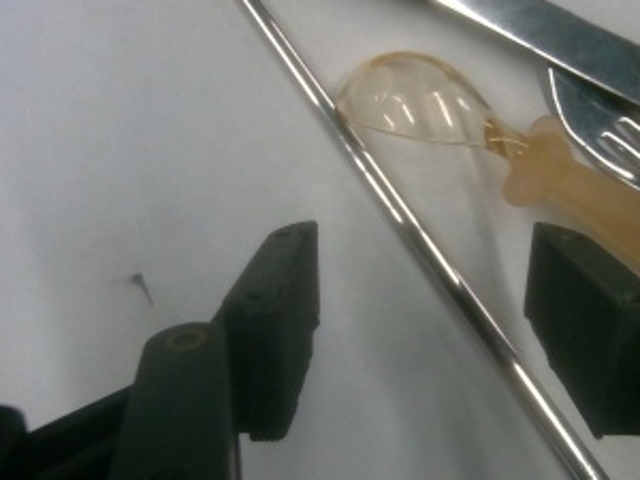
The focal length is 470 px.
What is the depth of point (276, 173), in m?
0.125
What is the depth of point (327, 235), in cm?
12.5
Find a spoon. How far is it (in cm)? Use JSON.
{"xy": [408, 99], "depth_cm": 11.9}
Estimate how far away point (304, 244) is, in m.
0.089
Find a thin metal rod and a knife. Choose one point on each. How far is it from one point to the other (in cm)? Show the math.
Thin metal rod: pixel (574, 453), depth ≈ 12.1 cm
Knife: pixel (589, 52), depth ≈ 11.9 cm
Offset across the image ≈ 10.5 cm
Depth offset = 12.1 - 11.9 = 0.2 cm
Distance = sqrt(offset across the image^2 + depth offset^2) = sqrt(10.5^2 + 0.2^2) = 10.5 cm
